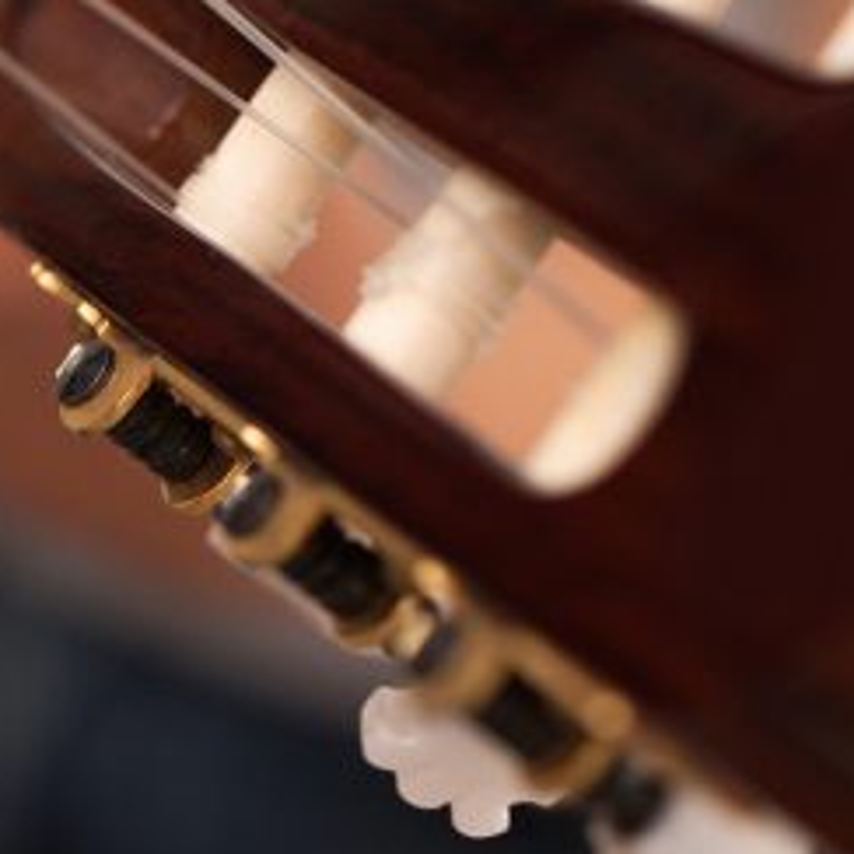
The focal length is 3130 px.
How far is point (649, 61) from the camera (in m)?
0.330
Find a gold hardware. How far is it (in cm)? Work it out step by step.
Location: (397, 558)
Endpoints: (33, 278), (705, 782)
Size in pixels = sqrt((705 - 33)^2 + (782 - 278)^2) = 840 px
Real size ≈ 9.0 cm
Depth = focal length * real size / size in pixels = 3130 * 9.0 / 840 = 33.5 cm
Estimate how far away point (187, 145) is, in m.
0.384
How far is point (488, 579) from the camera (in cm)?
32.9
